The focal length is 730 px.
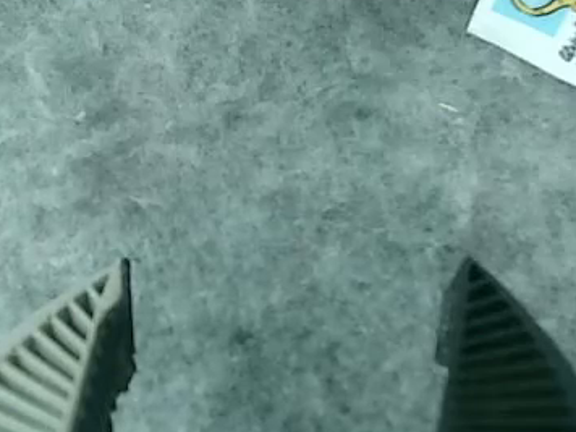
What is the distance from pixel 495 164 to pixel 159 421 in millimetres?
89

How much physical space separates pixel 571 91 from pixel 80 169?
4.29 inches

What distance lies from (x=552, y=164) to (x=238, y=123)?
2.64 inches

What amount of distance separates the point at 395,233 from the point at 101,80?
0.075 m

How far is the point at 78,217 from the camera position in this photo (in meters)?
0.159

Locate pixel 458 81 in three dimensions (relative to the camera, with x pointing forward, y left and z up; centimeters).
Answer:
(16.2, -3.7, 2.9)

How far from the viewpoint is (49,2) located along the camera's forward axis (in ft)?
0.552

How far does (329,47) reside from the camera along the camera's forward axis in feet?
0.539

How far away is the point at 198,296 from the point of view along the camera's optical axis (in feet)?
0.513

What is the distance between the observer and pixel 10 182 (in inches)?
6.33

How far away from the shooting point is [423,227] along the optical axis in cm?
15.9

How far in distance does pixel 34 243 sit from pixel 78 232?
10 mm

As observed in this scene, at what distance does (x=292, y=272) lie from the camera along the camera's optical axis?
15.7 centimetres

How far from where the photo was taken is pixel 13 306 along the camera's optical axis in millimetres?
156

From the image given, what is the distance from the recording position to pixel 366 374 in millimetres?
154

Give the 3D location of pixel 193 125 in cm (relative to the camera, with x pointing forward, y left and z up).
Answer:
(16.2, 2.1, 2.0)

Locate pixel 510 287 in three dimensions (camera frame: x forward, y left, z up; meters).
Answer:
(0.157, -0.045, -0.015)
